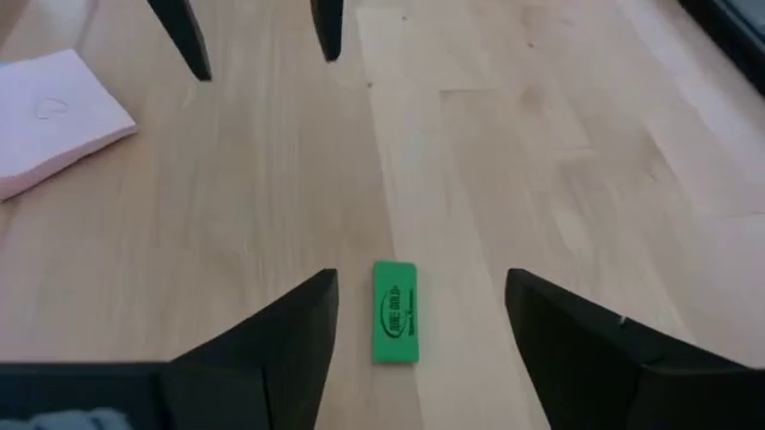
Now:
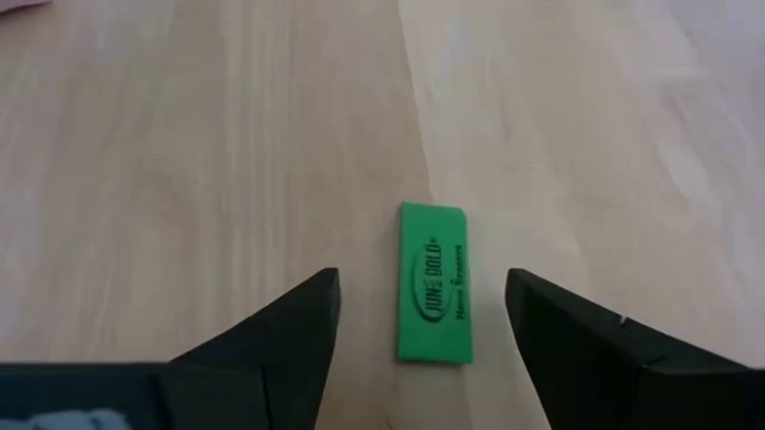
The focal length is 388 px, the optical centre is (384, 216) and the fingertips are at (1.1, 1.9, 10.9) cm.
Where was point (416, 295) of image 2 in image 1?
[384, 321]
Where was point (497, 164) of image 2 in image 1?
[440, 230]
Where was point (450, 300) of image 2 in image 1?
[405, 324]
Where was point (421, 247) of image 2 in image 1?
[387, 291]
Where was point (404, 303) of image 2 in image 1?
[376, 327]
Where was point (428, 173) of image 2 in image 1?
[393, 239]
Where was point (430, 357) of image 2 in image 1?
[393, 359]
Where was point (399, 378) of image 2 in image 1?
[375, 373]
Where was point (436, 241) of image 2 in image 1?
[397, 287]
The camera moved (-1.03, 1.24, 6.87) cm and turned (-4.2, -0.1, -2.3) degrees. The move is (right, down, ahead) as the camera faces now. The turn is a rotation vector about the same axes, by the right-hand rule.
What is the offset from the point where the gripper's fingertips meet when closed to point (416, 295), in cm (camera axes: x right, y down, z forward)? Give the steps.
In image 1: (384, 321)
Lens distortion: small
Without the rotation = (384, 321) rotated by (4.2, 0.1, 2.3) degrees = (381, 291)
Disparity in x = 381 − 416 = -35 px
Pixels from centre = 381 − 384 = -3 px
Depth = (focal length × move right − pixels from centre × move ahead) ÷ disparity = (388 × (-1.03) − (-3) × 6.87) ÷ (-35) = (-399.64 − (-20.61)) ÷ (-35) = -379.03 ÷ (-35) = 10.8 cm
Right of the camera = (x − centre x) × depth ÷ focal length = (416 − 384) × 10.8 ÷ 388 = 0.9 cm
Down from the camera = (y − centre y) × depth ÷ focal length = (295 − 216) × 10.8 ÷ 388 = 2.2 cm
Offset = (right, down, depth) − fingertips = (0.9, 2.2, 10.8) − (1.1, 1.9, 10.9) = (-0.2, 0.3, -0.1) cm
Would the fingertips close on that exact spot? yes
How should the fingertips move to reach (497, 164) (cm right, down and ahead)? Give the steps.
In image 1: (440, 230)
Lens distortion: small
Without the rotation = (440, 230) rotated by (4.2, 0.1, 2.3) degrees = (441, 204)
Disparity in x = 441 − 497 = -56 px
Pixels from centre = 441 − 384 = 57 px
Depth = (focal length × move right − pixels from centre × move ahead) ÷ disparity = (388 × (-1.03) − 57 × 6.87) ÷ (-56) = (-399.64 − 391.59) ÷ (-56) = -791.23 ÷ (-56) = 14.1 cm
Right of the camera = (x − centre x) × depth ÷ focal length = (497 − 384) × 14.1 ÷ 388 = 4.1 cm
Down from the camera = (y − centre y) × depth ÷ focal length = (164 − 216) × 14.1 ÷ 388 = -1.9 cm
Offset = (right, down, depth) − fingertips = (4.1, -1.9, 14.1) − (1.1, 1.9, 10.9) = (3.0, -3.8, 3.2) cm
Would the fingertips close on that exact spot? no
